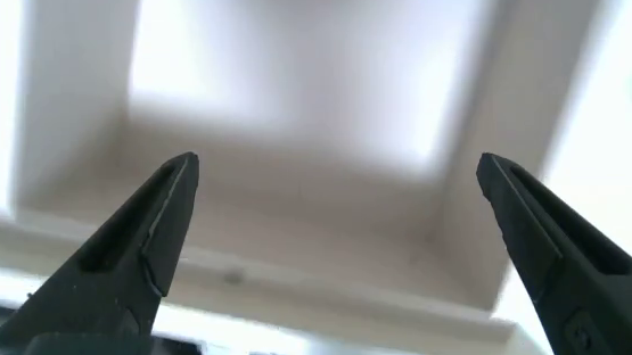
| distance camera to the surface at (388, 224) | 15.1 inches |
| the surface at (416, 204) distance from viewpoint | 15.0 inches |
| farther item, the surface at (487, 280) vs the surface at (503, 1) | the surface at (503, 1) |
| lens-to-surface at (388, 347) distance | 8.5 inches |
| the surface at (309, 190) depth value | 14.7 inches |
| distance from camera to the surface at (410, 195) | 14.9 inches |
